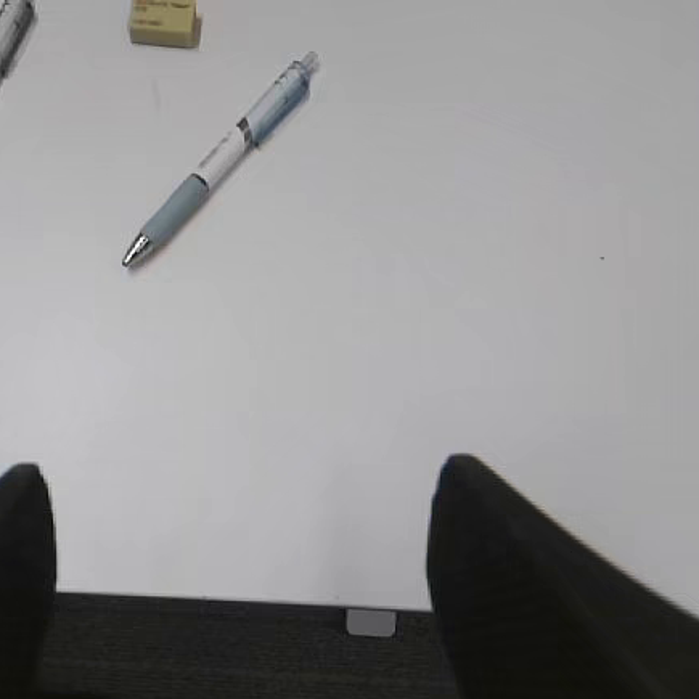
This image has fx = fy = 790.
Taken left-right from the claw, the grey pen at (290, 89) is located 2.8 centimetres right.
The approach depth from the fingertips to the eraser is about 32.7 centimetres.
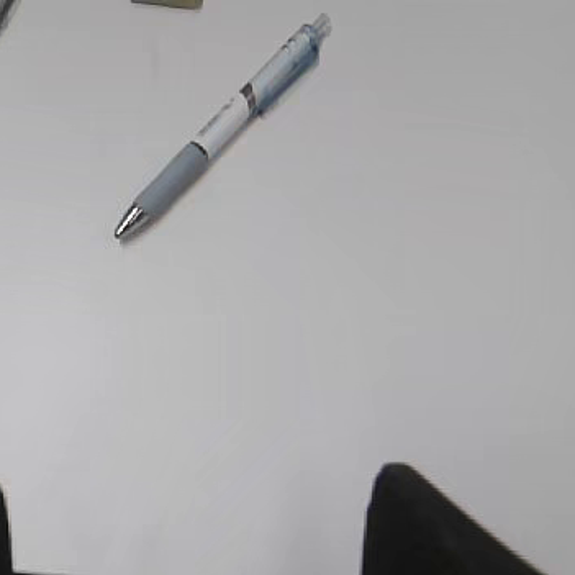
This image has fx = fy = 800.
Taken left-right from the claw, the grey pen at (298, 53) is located 5.5 centimetres right.
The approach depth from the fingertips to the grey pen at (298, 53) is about 28.9 centimetres.
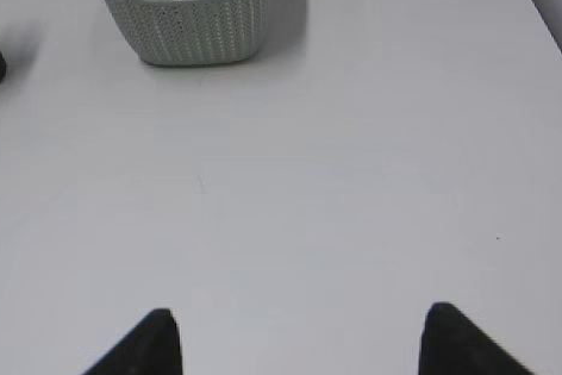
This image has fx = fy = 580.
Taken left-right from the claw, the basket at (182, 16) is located 9.1 centimetres left.
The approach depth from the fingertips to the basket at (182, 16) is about 41.4 centimetres.
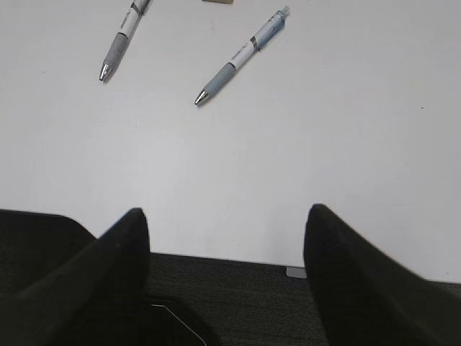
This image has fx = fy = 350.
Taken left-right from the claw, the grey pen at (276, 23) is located 5.5 centimetres right.
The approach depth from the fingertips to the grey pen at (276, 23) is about 28.8 centimetres.
